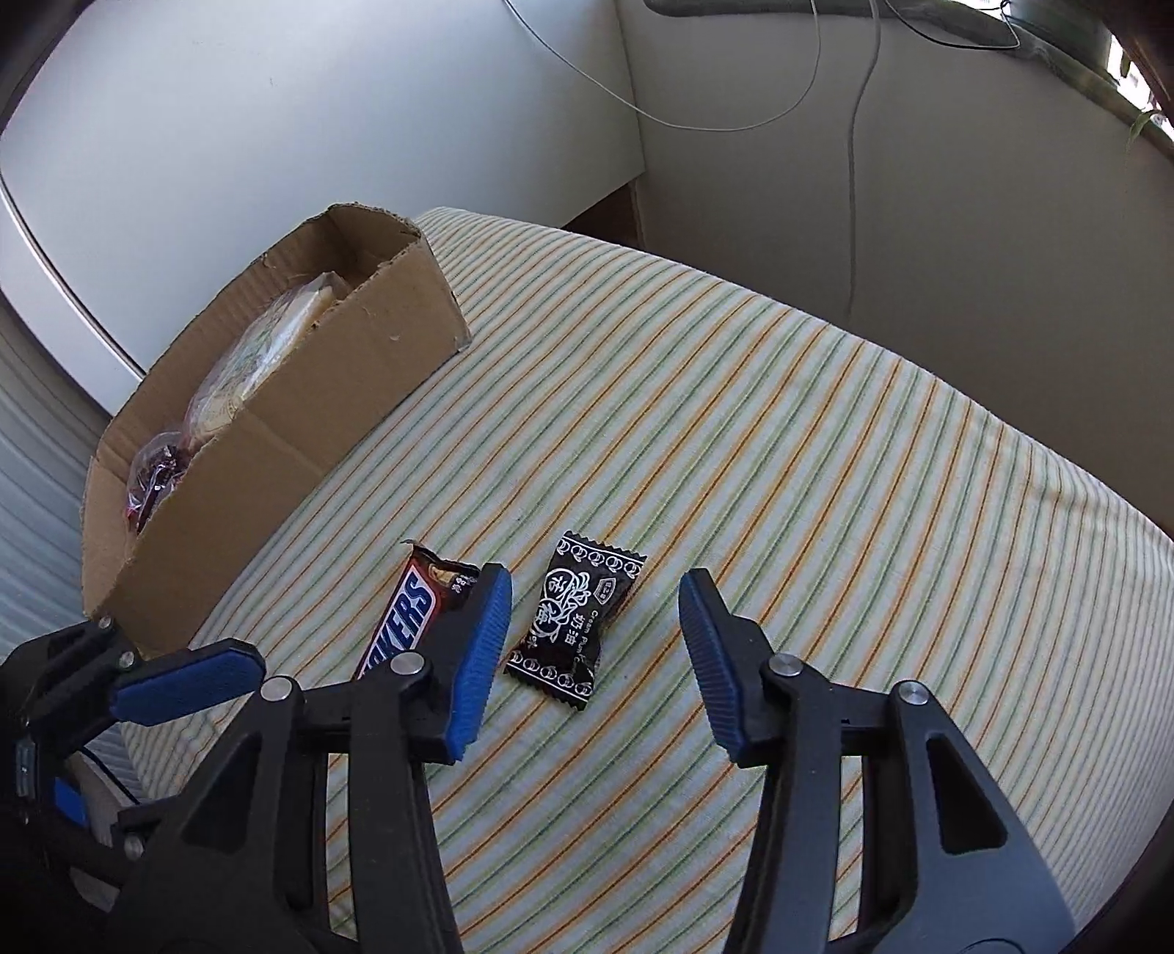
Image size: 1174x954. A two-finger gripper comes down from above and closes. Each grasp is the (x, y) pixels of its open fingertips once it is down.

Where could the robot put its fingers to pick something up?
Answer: [[491, 545], [681, 657]]

